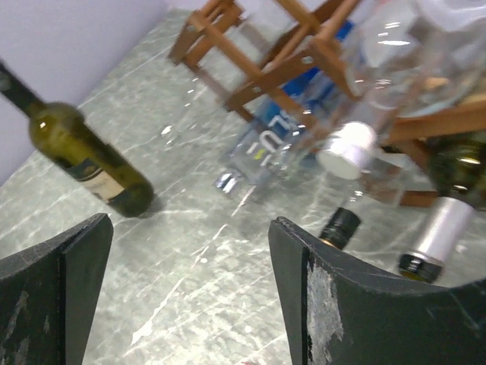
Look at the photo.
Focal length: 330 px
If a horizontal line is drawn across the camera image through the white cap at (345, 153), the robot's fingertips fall below it.
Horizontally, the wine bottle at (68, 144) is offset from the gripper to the left.
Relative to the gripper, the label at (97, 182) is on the left.
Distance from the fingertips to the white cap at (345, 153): 5 inches.
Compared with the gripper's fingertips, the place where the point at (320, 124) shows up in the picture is higher.
